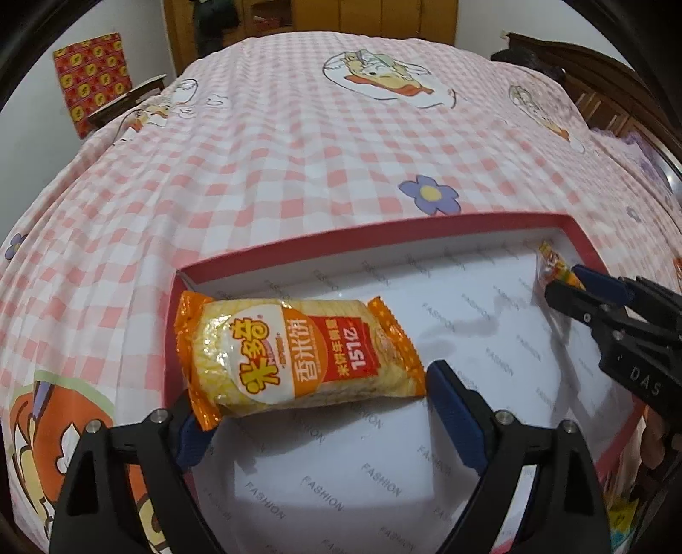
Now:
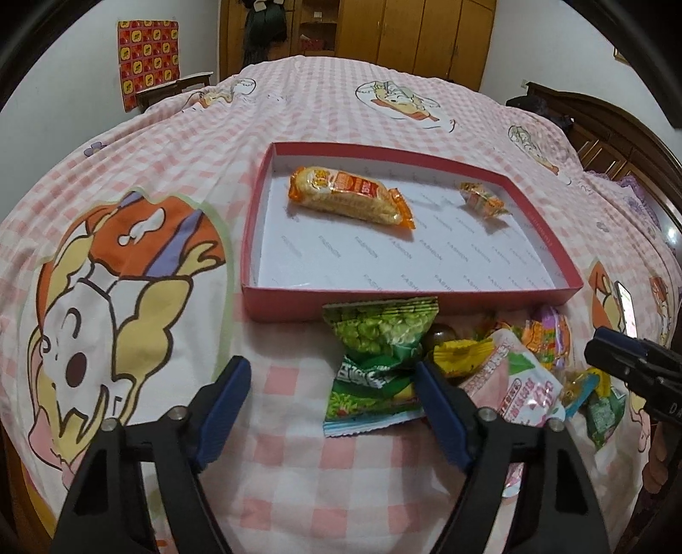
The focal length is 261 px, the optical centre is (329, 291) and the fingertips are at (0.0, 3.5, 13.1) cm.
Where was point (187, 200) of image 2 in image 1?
[95, 397]
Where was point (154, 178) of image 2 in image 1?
[55, 336]
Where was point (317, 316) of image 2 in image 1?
out of view
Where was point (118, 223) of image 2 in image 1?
[43, 444]
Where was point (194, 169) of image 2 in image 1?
[96, 304]
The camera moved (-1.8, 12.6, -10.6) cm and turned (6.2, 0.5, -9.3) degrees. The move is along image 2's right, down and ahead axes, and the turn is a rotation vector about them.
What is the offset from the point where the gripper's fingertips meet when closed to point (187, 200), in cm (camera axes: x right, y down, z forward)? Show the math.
In image 1: (95, 397)
Lens distortion: too large to triangulate
Depth ≈ 19.1 cm
Right of the camera ≈ -12.2 cm
Down from the camera ≈ -7.8 cm
From the fingertips = (right, down, depth) - fingertips = (-12.2, -7.8, 19.1) - (0.0, 3.5, 13.1) = (-12.2, -11.3, 6.0) cm
If I closed now, would that point be between the fingertips? no
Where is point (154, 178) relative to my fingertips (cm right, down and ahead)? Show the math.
In image 1: (55, 336)
Lens distortion: too large to triangulate
Depth ≈ 20.5 cm
Right of the camera ≈ -18.0 cm
Down from the camera ≈ -11.5 cm
From the fingertips = (right, down, depth) - fingertips = (-18.0, -11.5, 20.5) - (0.0, 3.5, 13.1) = (-18.0, -15.0, 7.4) cm
If I closed now, would that point be between the fingertips? no
